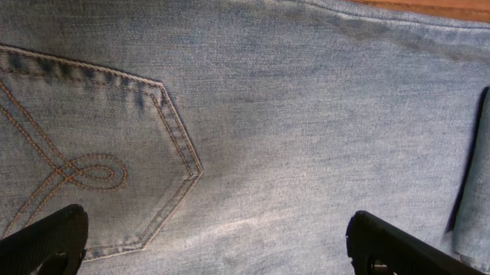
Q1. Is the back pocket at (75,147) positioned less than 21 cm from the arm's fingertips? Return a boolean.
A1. true

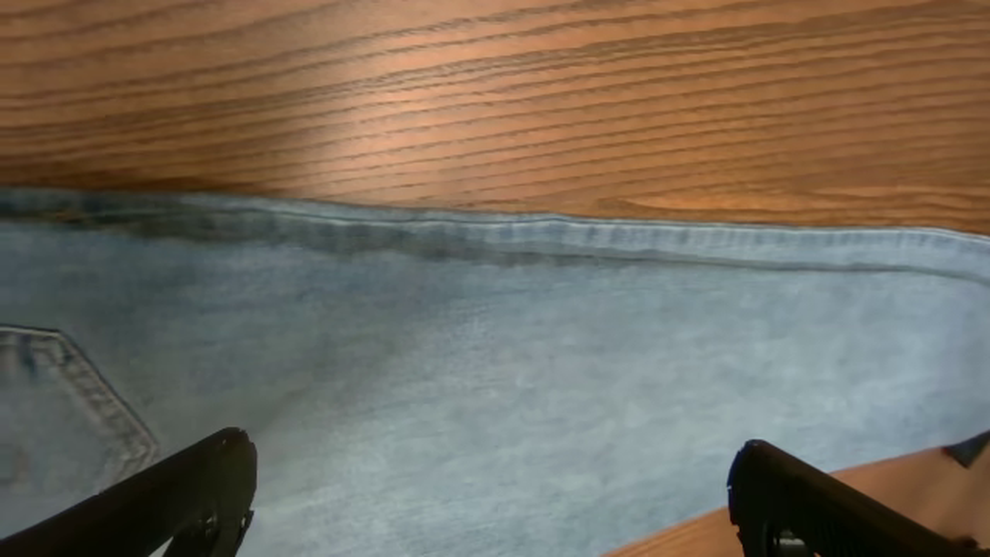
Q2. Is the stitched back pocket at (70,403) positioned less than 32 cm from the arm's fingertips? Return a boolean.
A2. true

